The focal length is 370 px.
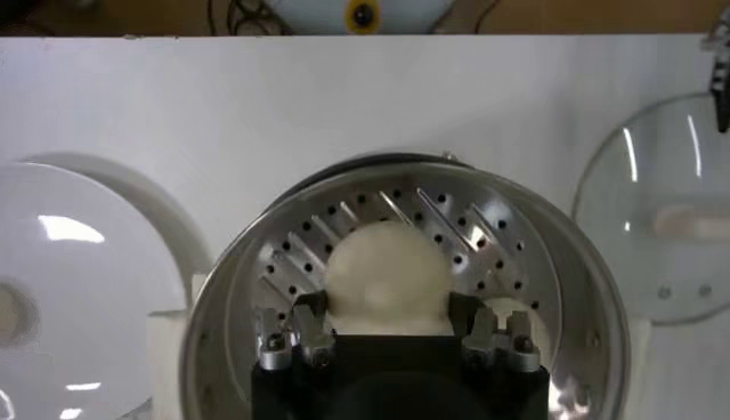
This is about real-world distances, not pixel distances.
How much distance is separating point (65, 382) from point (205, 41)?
448 millimetres

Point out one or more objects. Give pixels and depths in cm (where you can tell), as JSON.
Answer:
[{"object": "perforated floor", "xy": [343, 224], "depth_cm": 29.0}, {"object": "baozi", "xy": [386, 280]}, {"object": "plate", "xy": [67, 285], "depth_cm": 43.3}]

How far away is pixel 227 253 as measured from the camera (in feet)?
0.72

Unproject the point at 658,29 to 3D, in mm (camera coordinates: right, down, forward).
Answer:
(826, -520, 1057)

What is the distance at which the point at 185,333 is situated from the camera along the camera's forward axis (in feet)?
0.76

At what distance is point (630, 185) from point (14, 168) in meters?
0.70

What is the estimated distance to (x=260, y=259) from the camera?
29.2 centimetres

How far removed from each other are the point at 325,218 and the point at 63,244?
34.4 cm

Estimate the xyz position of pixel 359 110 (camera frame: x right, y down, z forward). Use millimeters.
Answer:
(-11, -114, 420)

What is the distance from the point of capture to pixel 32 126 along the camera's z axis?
405 millimetres

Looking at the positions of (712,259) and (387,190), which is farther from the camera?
(712,259)

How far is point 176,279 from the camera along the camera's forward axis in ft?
1.38

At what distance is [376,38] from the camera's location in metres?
0.41

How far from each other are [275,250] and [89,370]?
357mm

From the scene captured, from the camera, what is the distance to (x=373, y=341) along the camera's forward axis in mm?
159

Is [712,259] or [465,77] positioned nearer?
[465,77]

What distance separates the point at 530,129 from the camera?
1.424 ft

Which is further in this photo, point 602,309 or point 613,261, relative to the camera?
point 613,261
